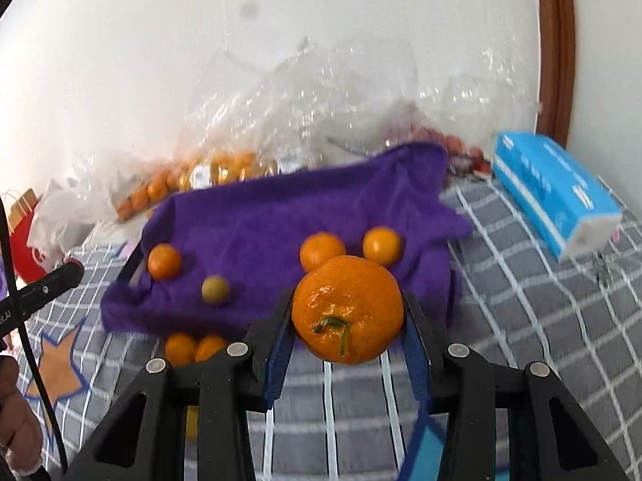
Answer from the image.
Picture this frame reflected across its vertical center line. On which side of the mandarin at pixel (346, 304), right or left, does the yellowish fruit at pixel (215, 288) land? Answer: right
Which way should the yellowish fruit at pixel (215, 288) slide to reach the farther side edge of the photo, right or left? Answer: right
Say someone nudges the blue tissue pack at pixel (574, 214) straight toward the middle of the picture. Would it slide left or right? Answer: left
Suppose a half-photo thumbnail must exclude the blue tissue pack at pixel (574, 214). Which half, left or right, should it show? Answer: left
